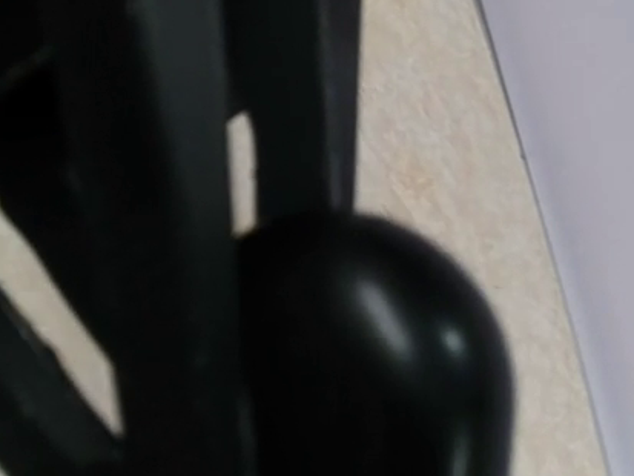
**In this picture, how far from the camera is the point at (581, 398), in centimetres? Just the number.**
66.2

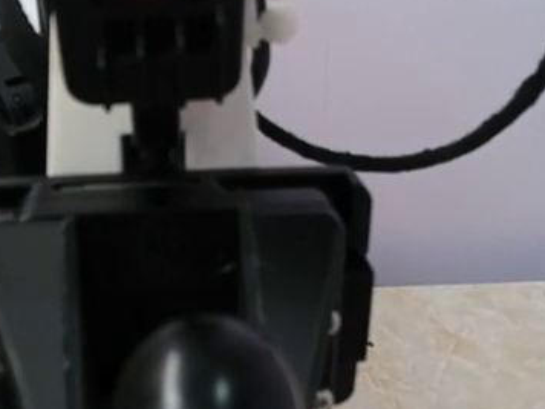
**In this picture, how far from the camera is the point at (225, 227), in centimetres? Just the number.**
16.4

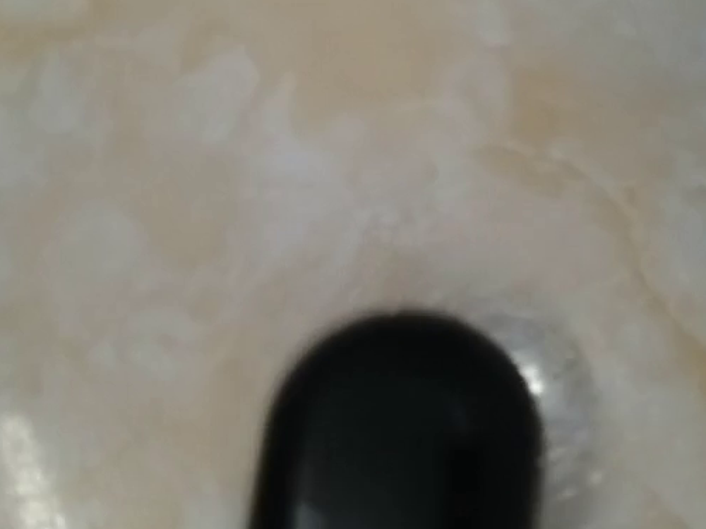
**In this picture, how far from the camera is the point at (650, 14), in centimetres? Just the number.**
12.6

